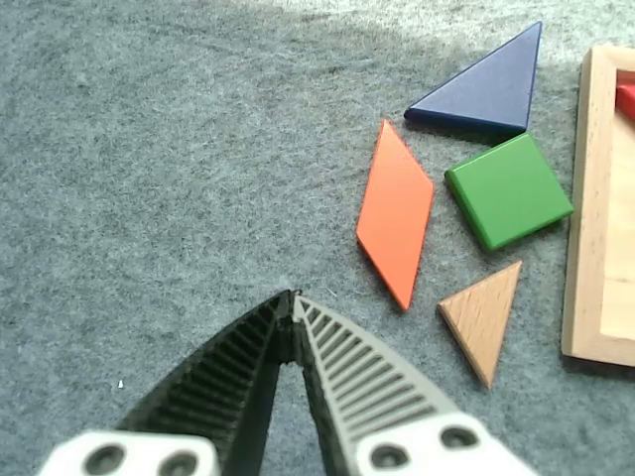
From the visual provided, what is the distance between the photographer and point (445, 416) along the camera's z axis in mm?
78

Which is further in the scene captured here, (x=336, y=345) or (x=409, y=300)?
(x=409, y=300)

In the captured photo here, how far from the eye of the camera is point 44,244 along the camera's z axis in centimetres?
19.0

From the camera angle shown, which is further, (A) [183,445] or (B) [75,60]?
(B) [75,60]

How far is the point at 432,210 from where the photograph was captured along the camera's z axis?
18.0 centimetres

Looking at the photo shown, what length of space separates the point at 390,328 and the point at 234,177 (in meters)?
0.089

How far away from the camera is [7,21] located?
209 millimetres

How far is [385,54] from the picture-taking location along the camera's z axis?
0.192 meters

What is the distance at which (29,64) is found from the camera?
0.670 ft

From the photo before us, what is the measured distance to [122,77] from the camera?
200 mm

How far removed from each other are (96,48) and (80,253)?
93 mm

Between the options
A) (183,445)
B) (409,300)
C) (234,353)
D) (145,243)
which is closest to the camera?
(183,445)

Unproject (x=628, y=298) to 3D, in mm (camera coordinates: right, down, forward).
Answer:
(116, 23, 167)

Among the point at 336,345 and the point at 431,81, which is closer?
the point at 336,345

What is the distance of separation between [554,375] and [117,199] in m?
0.187

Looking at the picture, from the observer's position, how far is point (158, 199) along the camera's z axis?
18.9 centimetres

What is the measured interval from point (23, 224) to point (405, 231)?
16.0 centimetres

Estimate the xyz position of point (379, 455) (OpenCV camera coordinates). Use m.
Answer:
(0.010, 0.035, 0.072)

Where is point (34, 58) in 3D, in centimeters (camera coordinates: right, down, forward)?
(-12.9, -8.2, 20.5)

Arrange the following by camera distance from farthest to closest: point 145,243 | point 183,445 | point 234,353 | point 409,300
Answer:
point 145,243, point 409,300, point 234,353, point 183,445

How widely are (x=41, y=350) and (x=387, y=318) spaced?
0.460 feet

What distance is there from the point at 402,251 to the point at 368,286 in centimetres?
2.0

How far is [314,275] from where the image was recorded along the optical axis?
179 mm
